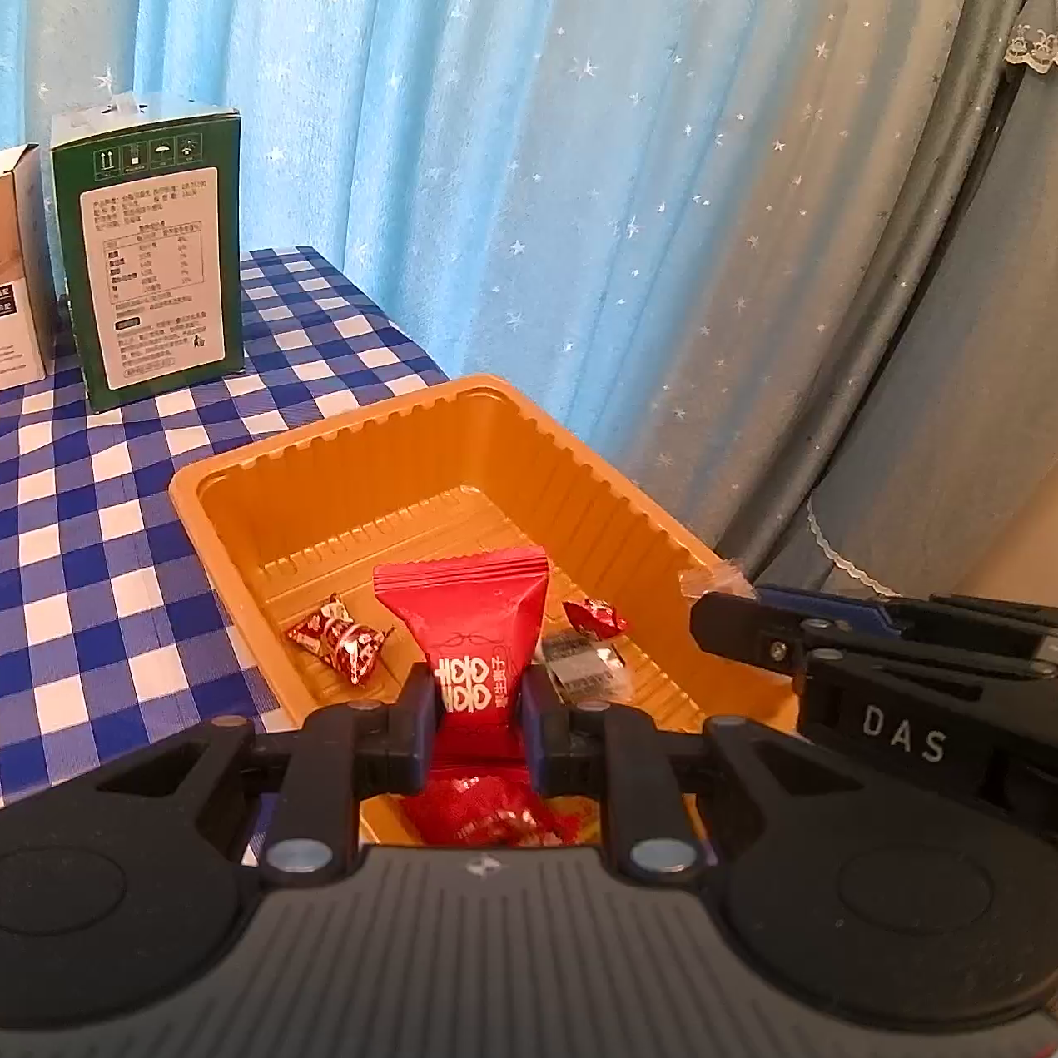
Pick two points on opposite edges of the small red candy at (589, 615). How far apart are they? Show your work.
Physical size ≈ 3.3 cm
Edge pixels: (563, 603), (624, 631)
Size in pixels = √((624 − 563)² + (631 − 603)²) = 67 px
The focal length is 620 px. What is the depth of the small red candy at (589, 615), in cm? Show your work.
Depth = focal length × physical size / size in pixels = 620 × 3.3 / 67 = 30.5 cm
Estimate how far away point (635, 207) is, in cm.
75.2
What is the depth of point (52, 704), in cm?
23.9
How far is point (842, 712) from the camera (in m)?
0.107
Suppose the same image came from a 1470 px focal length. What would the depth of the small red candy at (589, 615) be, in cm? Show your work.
Depth = focal length × physical size / size in pixels = 1470 × 3.3 / 67 = 72.4 cm
